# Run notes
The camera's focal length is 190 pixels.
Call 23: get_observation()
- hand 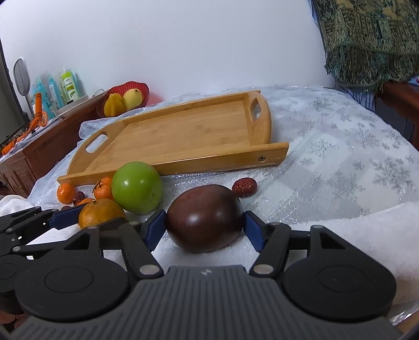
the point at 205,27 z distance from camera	595 mm
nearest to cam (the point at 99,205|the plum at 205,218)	the plum at 205,218
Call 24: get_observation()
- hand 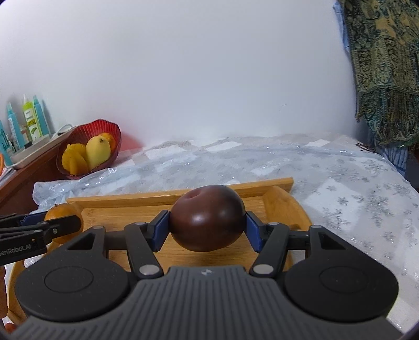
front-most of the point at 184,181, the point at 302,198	the point at 302,198
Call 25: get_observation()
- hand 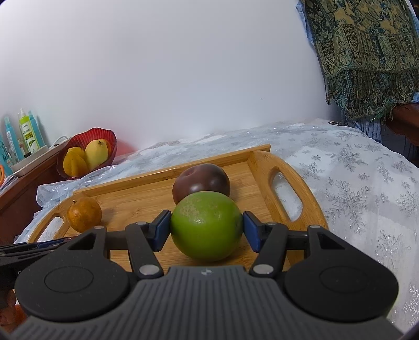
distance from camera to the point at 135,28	484 mm
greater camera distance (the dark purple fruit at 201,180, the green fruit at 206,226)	the dark purple fruit
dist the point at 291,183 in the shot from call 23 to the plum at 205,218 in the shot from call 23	118 mm
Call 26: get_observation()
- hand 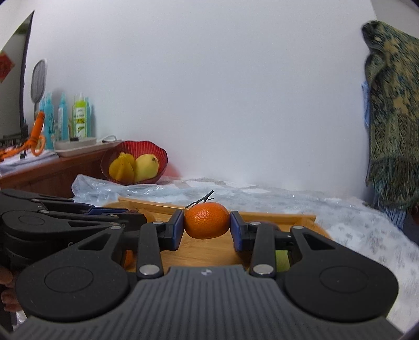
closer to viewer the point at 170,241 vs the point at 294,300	the point at 294,300
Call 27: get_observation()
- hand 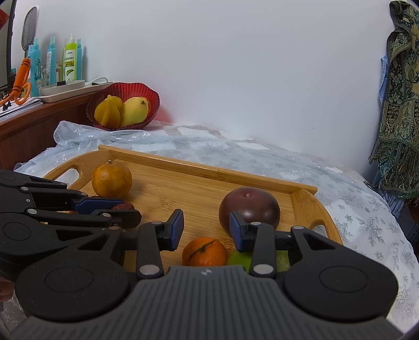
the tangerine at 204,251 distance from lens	147 mm
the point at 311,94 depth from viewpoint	492 mm
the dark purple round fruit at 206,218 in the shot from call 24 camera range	118 mm
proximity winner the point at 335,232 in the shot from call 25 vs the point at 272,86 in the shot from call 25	the point at 335,232 in the shot from call 25
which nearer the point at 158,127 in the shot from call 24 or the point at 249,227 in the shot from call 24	the point at 249,227 in the shot from call 24
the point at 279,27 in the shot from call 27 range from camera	430 mm
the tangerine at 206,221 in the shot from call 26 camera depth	129 mm
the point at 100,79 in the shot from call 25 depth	557 mm
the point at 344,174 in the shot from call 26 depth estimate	563 mm
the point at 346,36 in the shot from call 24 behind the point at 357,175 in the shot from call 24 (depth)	80 mm
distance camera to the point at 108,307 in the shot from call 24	37 mm
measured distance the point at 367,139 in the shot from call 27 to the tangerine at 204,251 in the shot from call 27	650 mm
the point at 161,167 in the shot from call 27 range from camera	306 mm
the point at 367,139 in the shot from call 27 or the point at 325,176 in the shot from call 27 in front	the point at 325,176 in the shot from call 27
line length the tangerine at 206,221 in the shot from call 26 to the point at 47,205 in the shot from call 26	142 mm
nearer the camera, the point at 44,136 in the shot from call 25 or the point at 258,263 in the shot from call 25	the point at 258,263 in the shot from call 25
